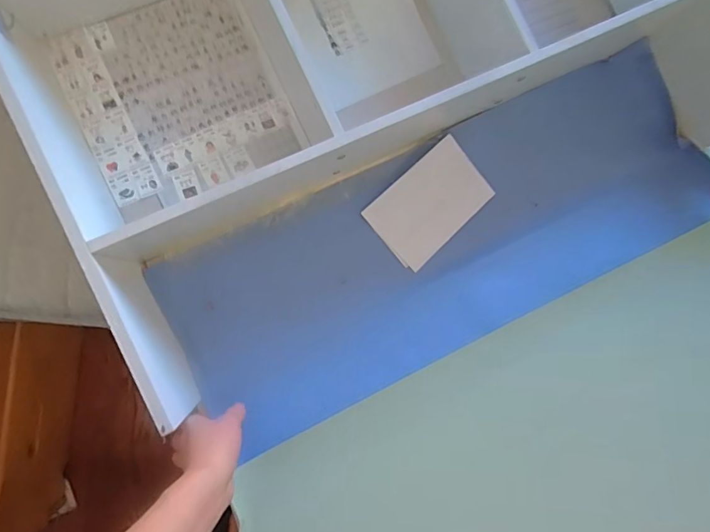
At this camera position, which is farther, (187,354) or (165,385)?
(187,354)

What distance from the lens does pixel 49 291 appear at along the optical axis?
0.54 meters

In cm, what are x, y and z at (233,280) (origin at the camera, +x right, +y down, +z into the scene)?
(-15.5, 1.8, 56.1)

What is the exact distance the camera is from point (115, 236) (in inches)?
16.57

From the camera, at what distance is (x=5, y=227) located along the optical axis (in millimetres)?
526

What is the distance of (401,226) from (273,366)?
24.6 centimetres

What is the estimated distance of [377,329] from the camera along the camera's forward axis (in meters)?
0.58

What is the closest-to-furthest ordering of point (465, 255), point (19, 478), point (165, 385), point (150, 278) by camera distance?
point (165, 385), point (150, 278), point (465, 255), point (19, 478)

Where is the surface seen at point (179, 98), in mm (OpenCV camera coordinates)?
(-230, -218, 575)

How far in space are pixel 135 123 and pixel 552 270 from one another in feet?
1.94

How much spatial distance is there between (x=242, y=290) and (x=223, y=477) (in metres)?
0.24

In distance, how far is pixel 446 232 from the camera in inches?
23.77

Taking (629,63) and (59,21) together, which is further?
(629,63)

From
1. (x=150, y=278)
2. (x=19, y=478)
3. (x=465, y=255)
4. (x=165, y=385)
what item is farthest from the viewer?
(x=19, y=478)

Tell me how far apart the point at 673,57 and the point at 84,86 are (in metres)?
0.78

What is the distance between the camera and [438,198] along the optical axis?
0.60 metres

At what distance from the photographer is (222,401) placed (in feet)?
1.77

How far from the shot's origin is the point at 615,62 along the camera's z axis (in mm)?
630

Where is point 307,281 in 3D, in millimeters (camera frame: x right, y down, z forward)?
(-62, 21, 571)

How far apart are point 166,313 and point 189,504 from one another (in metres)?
0.26

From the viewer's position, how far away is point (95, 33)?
566 mm

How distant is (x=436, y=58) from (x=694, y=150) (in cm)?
39.7
